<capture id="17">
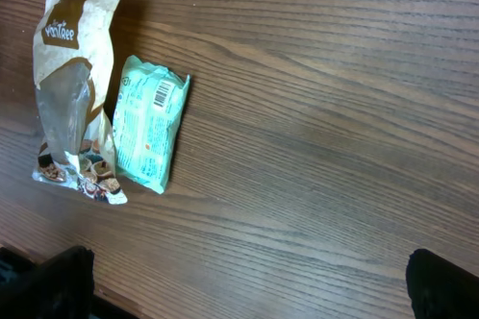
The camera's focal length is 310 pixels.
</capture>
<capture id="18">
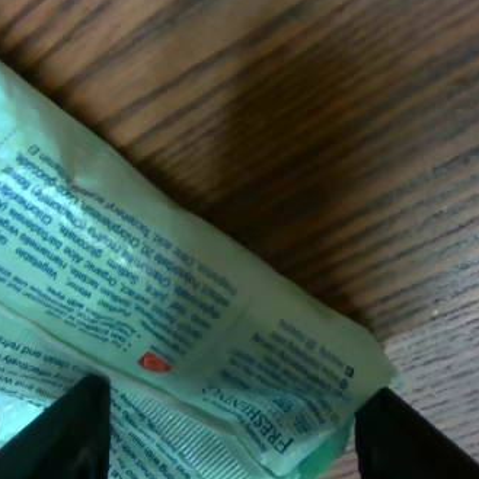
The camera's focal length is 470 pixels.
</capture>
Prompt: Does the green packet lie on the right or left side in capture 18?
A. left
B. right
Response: A.

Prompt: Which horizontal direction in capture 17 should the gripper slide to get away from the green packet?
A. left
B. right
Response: B.

